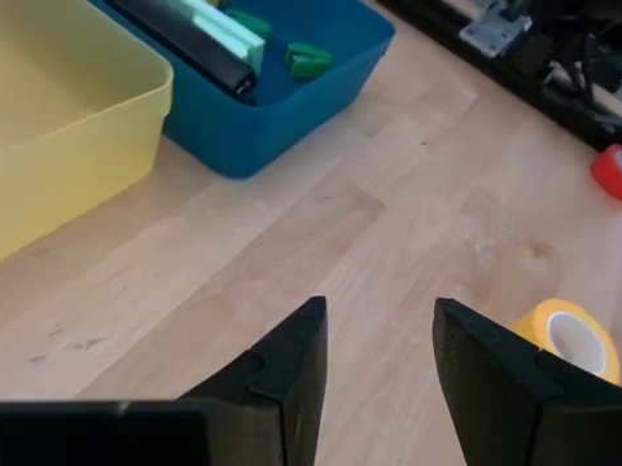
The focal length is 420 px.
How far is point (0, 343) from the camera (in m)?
0.178
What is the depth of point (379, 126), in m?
0.361
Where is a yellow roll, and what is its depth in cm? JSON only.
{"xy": [559, 325], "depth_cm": 26.5}
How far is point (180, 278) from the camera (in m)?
0.222
